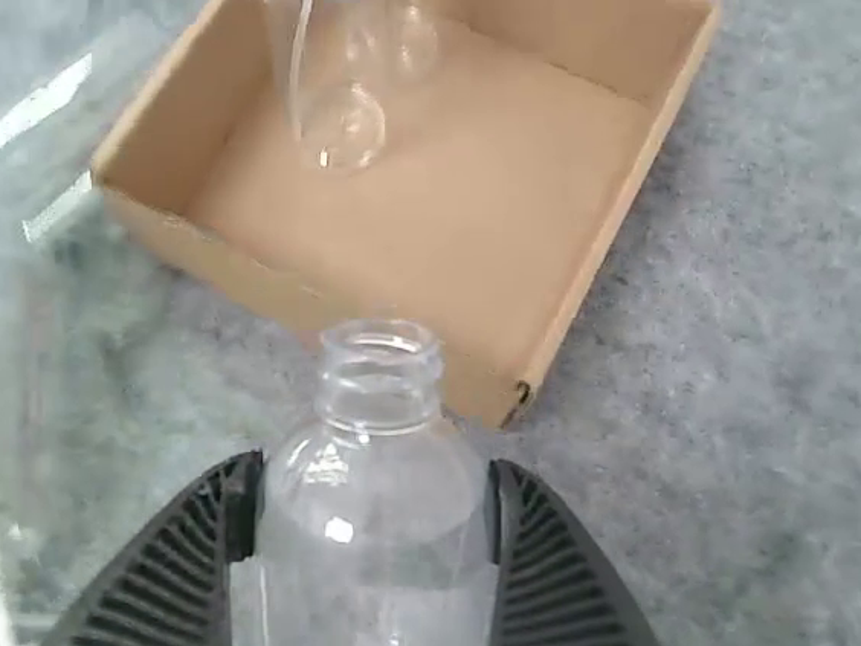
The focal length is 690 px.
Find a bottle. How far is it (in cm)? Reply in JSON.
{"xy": [374, 533], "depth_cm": 11.7}
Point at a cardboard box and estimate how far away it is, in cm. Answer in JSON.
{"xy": [475, 232], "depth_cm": 27.0}
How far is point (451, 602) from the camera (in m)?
0.121
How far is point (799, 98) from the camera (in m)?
0.296
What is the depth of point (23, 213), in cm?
27.1
